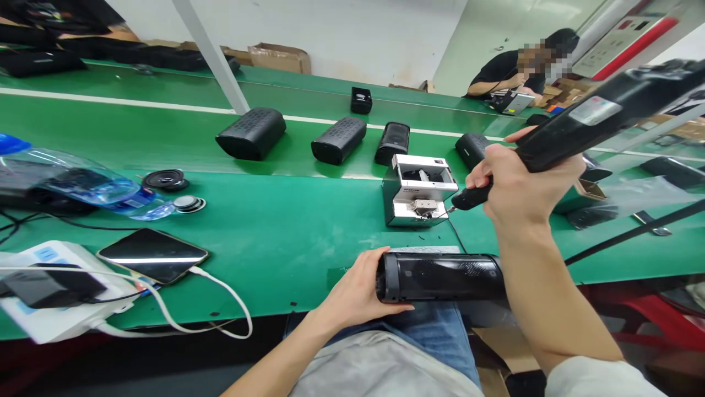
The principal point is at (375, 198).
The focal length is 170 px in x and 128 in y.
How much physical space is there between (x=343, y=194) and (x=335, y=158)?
156 millimetres

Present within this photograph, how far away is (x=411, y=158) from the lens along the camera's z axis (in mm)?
398

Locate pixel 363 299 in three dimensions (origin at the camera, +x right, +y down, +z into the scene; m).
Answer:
(-0.019, 0.205, 0.264)

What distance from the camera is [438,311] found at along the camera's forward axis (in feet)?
1.34

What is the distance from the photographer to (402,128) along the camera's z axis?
2.026 ft

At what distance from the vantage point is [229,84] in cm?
57.3

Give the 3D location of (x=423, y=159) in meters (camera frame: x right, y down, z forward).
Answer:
(0.110, -0.119, 0.402)

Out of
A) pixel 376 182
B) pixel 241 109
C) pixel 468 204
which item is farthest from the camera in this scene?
pixel 241 109

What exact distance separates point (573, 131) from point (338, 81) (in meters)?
1.64

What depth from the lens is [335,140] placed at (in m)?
0.49

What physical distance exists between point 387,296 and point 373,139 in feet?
2.27

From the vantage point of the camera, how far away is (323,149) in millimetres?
497

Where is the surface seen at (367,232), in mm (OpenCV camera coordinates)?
(-21, 108, 409)

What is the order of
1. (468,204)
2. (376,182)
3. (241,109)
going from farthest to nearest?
1. (241,109)
2. (376,182)
3. (468,204)

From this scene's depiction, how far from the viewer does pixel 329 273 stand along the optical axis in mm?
336

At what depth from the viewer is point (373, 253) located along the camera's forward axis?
30.8cm

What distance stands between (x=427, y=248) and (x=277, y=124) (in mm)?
656

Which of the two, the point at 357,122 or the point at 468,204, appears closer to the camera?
the point at 468,204

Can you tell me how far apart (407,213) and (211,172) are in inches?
20.92

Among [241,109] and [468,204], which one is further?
[241,109]

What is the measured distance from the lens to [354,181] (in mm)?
513

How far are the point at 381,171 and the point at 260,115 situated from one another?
42.5 centimetres
